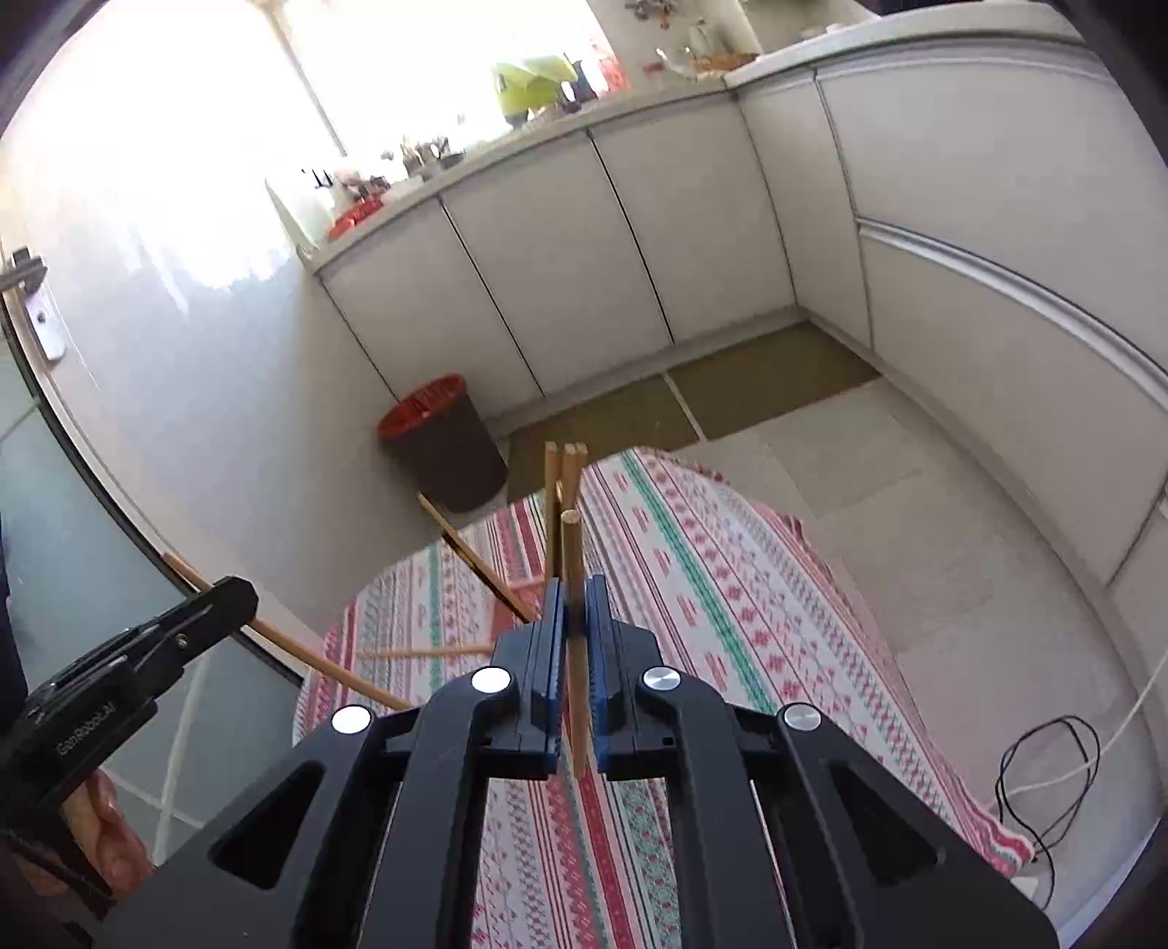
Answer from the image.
Does a 10 centimeters opening suffice to grasp the red-rimmed bin across its width? Write 1 for yes and 0 for no.
0

distance from camera to the red-rimmed bin? In cm, please.
About 101.7 centimeters.

Estimate the camera's range to the patterned cloth. In cm, please.
About 44.5 centimeters.

